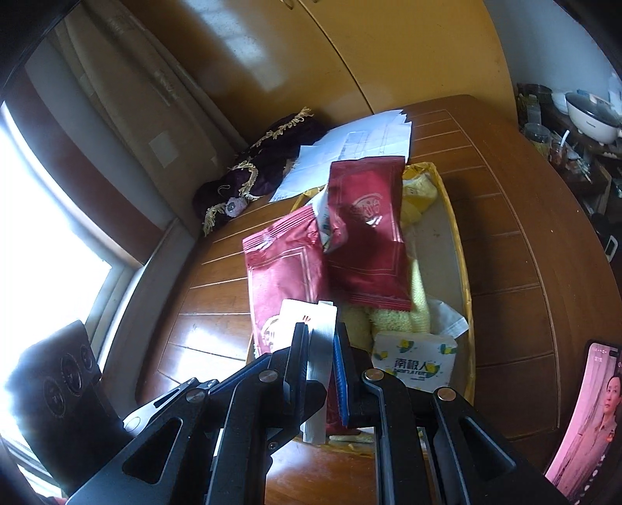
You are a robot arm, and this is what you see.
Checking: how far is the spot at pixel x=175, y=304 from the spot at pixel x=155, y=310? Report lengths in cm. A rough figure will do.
8cm
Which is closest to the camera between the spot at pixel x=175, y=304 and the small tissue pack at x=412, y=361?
the small tissue pack at x=412, y=361
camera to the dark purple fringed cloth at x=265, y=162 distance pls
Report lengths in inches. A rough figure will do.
21in
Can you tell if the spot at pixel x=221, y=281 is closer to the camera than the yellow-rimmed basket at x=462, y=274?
nope
